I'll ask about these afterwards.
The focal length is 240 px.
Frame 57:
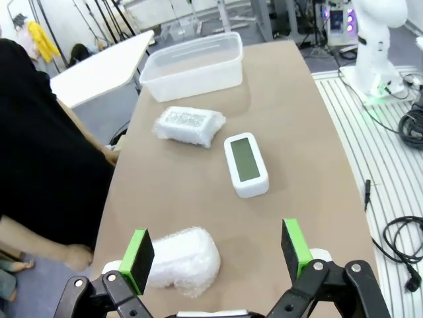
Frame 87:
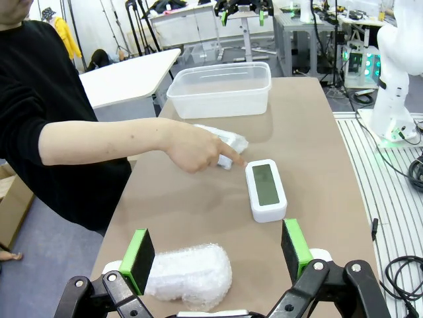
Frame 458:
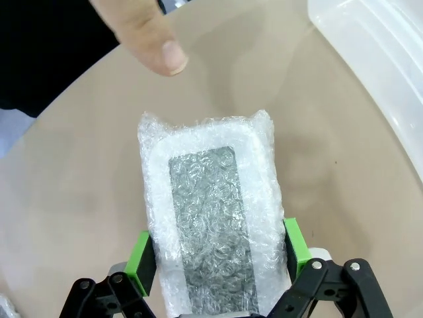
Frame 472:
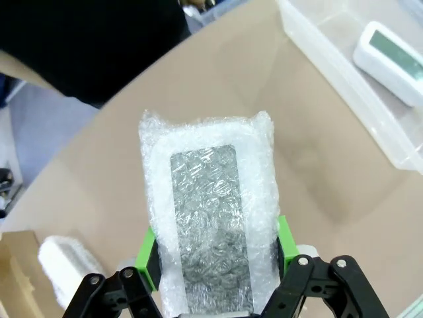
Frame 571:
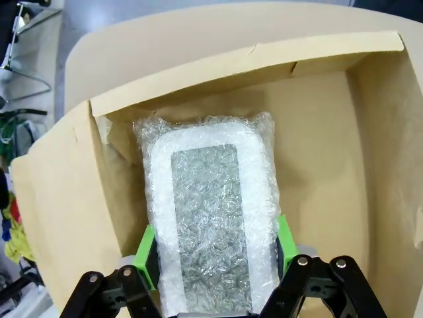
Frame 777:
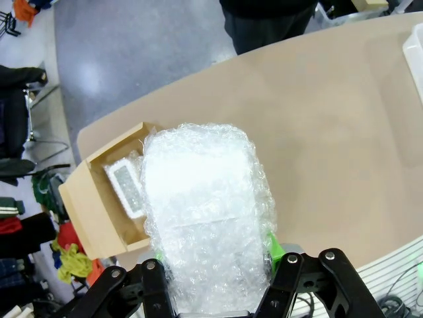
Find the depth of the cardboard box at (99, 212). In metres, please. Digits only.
0.53
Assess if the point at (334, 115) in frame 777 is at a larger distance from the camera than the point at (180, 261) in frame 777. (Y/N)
Y.
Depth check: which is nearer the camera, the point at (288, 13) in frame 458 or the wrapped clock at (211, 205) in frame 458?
wrapped clock at (211, 205) in frame 458
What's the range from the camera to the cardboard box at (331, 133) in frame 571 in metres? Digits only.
0.19
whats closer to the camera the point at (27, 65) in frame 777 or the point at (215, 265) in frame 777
point at (215, 265) in frame 777
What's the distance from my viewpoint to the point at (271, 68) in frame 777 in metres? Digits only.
0.51
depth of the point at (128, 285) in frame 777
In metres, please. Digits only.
0.09
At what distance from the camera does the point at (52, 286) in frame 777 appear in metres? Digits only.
1.85
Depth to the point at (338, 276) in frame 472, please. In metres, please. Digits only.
0.08
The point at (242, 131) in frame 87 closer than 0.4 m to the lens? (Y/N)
N.
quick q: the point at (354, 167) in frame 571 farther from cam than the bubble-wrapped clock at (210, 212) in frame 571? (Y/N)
Y.
